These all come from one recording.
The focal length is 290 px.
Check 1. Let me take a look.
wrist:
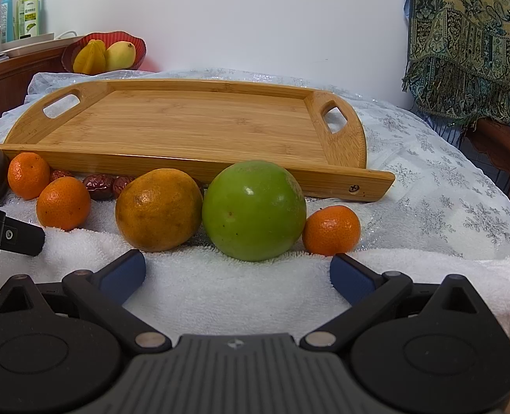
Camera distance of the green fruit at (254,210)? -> 13.8 cm
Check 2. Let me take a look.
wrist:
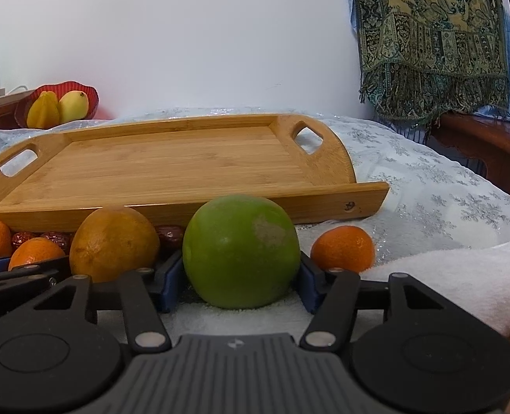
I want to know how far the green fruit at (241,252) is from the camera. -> 10.4 cm
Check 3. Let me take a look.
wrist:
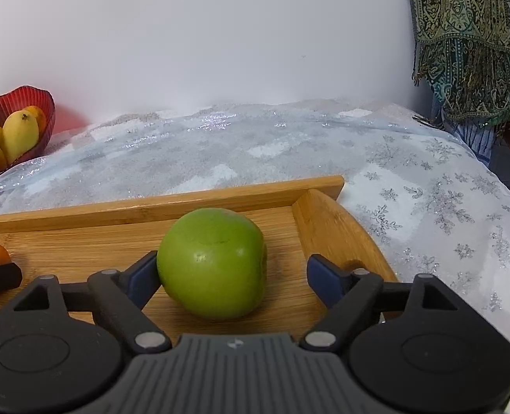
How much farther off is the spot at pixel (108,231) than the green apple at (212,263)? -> 10.0 cm
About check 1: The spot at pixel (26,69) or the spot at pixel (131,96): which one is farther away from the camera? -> the spot at pixel (26,69)
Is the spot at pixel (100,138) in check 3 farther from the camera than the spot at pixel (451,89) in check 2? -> nope
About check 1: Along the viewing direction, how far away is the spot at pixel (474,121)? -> 51.7 cm
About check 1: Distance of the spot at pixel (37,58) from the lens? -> 45.3 cm
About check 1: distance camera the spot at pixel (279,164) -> 19.9 cm
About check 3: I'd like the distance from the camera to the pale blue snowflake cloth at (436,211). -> 22.0 cm
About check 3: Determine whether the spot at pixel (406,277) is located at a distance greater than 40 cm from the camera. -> nope
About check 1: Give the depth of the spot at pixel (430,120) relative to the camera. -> 57.7 cm
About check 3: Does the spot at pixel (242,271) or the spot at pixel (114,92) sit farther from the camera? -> the spot at pixel (114,92)
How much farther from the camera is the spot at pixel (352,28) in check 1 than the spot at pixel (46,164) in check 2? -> 33.5 cm
